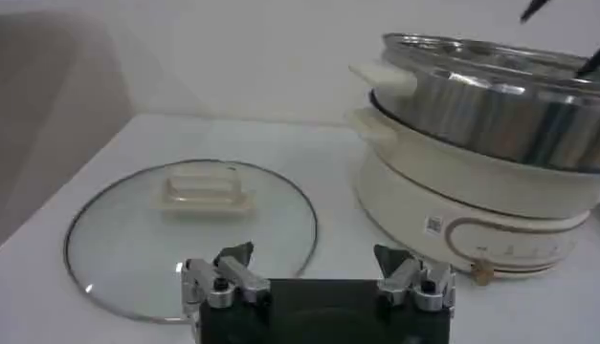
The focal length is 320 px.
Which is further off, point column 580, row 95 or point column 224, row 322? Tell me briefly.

Looks like point column 580, row 95.

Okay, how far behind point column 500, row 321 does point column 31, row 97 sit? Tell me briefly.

Around 0.324 meters deeper.

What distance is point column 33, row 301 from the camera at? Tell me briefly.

It's 0.280 meters away.

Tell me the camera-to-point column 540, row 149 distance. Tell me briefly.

About 0.274 meters.

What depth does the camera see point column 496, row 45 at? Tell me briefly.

The depth is 0.461 meters.

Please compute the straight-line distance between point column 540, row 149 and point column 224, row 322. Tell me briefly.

About 0.297 meters, straight-line.

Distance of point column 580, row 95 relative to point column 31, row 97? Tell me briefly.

It's about 0.864 meters.

